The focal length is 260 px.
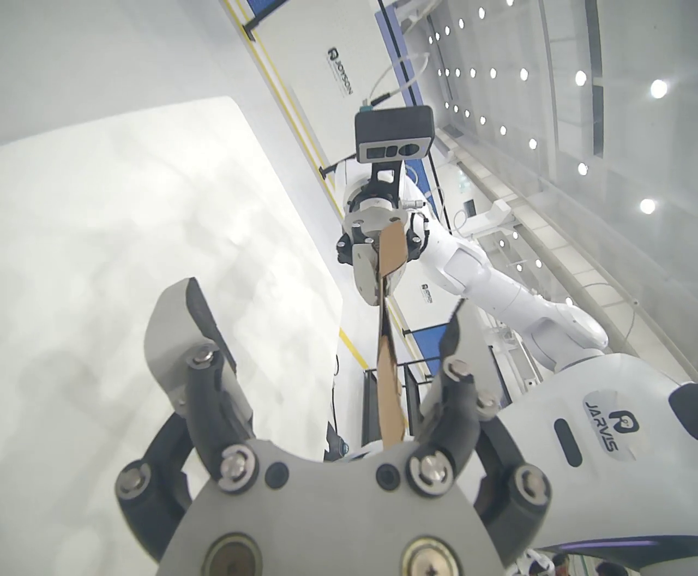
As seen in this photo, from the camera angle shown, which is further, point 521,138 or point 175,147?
point 521,138

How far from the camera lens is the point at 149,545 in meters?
0.053

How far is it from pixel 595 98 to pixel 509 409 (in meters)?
5.035

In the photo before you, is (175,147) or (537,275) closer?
(175,147)

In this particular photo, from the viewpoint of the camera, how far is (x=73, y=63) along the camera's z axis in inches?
31.70

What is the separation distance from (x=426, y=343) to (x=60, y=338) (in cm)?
424.8

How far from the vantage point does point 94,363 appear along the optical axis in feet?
0.689

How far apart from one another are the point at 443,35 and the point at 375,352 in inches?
265.22

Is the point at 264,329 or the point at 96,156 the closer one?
the point at 96,156

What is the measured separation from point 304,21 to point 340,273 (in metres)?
2.306

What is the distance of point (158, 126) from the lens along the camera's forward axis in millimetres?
335

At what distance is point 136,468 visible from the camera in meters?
0.065

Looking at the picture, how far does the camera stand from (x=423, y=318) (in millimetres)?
4154

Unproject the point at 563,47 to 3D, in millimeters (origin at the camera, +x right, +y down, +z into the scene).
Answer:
(3180, -3403, 3178)

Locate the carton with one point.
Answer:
[390, 370]

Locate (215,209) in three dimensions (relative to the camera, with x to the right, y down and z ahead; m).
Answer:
(-0.184, -0.129, 0.402)

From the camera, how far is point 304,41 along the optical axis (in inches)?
89.58

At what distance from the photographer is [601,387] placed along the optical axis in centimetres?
36.1
